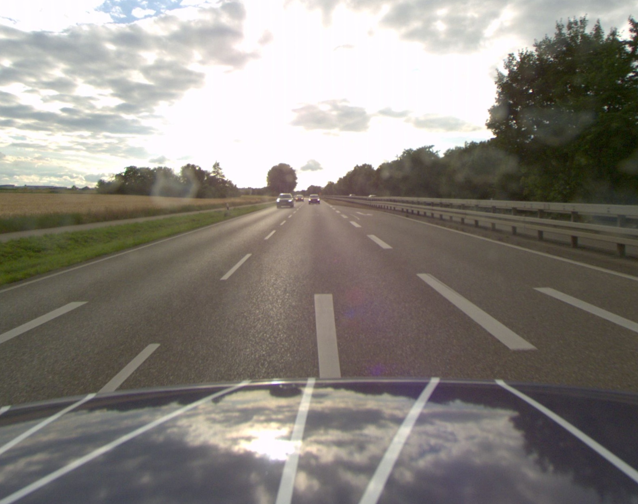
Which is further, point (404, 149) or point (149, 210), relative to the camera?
point (404, 149)

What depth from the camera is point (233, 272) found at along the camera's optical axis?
26.5 feet

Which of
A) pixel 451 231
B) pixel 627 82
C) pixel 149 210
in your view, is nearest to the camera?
pixel 451 231

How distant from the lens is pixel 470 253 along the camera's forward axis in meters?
9.71

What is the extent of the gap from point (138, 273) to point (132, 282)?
2.83 ft

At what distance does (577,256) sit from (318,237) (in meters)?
7.74

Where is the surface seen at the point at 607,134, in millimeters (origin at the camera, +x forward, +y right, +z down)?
(19104, 15392, -6314)

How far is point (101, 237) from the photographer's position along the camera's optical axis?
55.5ft

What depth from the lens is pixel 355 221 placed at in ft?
67.5

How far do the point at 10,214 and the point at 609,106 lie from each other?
33.2 meters

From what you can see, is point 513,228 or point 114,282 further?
point 513,228

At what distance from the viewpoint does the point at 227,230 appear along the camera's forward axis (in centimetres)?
1704

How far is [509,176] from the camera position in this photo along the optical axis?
176ft

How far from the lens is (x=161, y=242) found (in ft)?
43.4

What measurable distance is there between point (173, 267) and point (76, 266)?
2522 millimetres

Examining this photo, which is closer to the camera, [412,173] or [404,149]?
[412,173]

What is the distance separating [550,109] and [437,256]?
68.8 ft

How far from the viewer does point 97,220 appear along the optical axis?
2391 cm

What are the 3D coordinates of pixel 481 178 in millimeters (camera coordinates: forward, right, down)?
(60473, 27176, -12449)

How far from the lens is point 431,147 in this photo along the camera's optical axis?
2621 inches

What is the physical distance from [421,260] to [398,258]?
2.01ft

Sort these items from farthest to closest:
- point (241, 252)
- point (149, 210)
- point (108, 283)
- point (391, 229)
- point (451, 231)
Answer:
point (149, 210) > point (391, 229) > point (451, 231) > point (241, 252) > point (108, 283)

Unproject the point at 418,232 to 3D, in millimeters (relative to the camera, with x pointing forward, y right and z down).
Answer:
(14410, 3855, -812)
